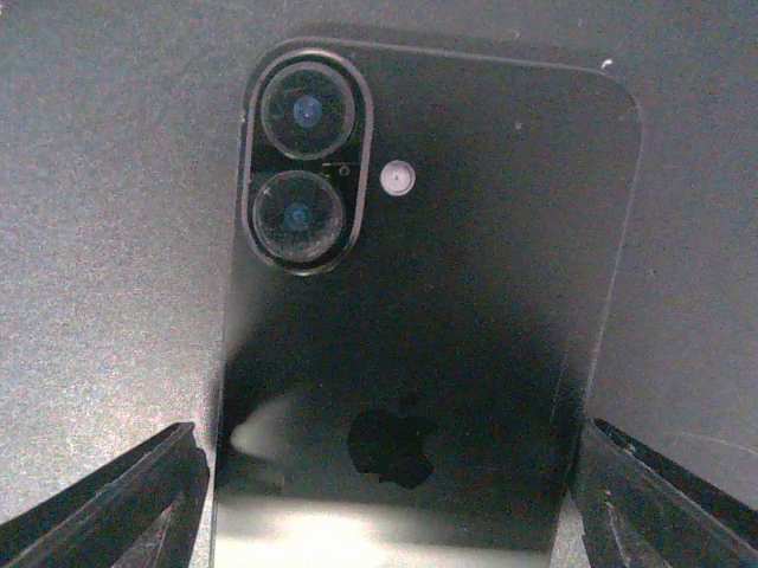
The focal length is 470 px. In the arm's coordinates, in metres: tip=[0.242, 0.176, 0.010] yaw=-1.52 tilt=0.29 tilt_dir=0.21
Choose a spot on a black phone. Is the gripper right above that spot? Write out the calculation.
Black phone: at (432, 195)
Where the gripper would land: (387, 446)
Offset right in the picture ≈ 0.009 m
Offset up in the picture ≈ 0.051 m
Picture right, in the arm's axes = (cos(yaw), sin(yaw)) = (cos(-1.52), sin(-1.52)) = (0.051, -0.999)
Picture up, in the arm's axes = (-sin(yaw), cos(yaw)) = (0.999, 0.051)
Move = offset right × picture right + offset up × picture up = 0.009 × (0.051, -0.999) + 0.051 × (0.999, 0.051) = (0.051, -0.006) m
New position = tip + move = (0.242, 0.176) + (0.051, -0.006) = (0.293, 0.170) m
Length of the move = √(0.051² + (-0.006)²) = 0.051 m
Lined up (within 0.02 m)? 0.051 ≥ 0.02, so no
